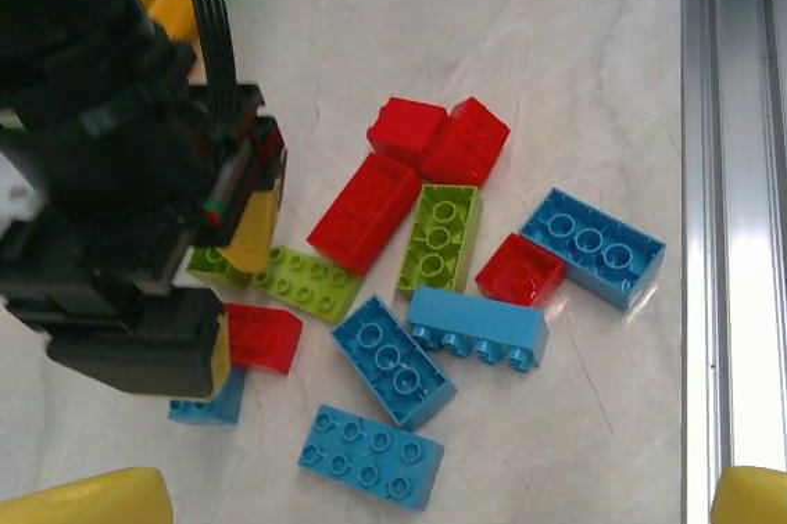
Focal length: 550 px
### If someone behind the camera can't find the blue brick @ [371, 455], should I say check to the right or left of the aluminium rail @ [777, 234]?
left

### Imagine wiping the image blank with a sideways stroke beginning at the left border. Does the aluminium rail @ [777, 234] vanish ahead of the centre point?
no

### Measuring distance in pixels from the image's bottom edge, which of the blue brick @ [371, 455] or the aluminium rail @ [777, 234] is farther?
the aluminium rail

